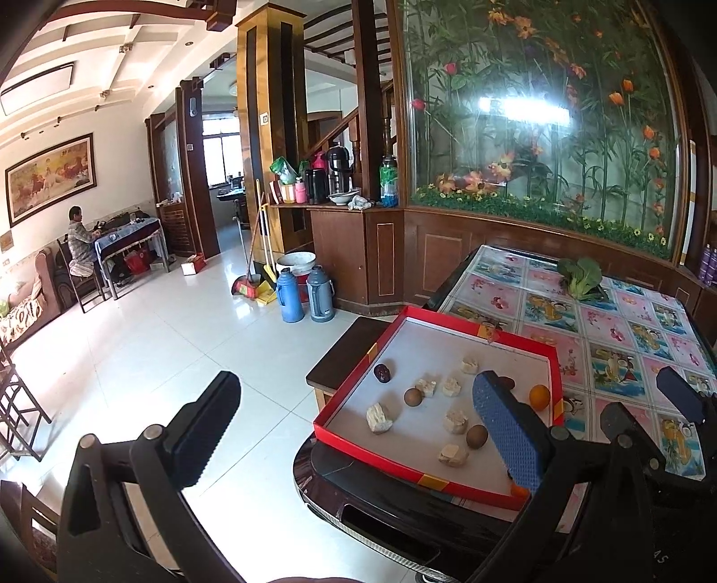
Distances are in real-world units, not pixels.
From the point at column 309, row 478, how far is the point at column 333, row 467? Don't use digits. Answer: Three centimetres
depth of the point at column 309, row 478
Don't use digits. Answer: Twenty-four centimetres
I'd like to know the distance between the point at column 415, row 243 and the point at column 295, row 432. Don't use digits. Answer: One hundred twenty-two centimetres
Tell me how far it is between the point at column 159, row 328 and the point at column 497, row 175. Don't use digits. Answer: Two hundred fifty-six centimetres
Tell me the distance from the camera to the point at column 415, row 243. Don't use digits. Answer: One hundred sixty-one centimetres
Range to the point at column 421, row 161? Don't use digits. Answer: One hundred forty-four centimetres
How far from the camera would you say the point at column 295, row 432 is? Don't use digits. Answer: One hundred seven centimetres
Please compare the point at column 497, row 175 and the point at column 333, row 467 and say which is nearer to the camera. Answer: The point at column 333, row 467
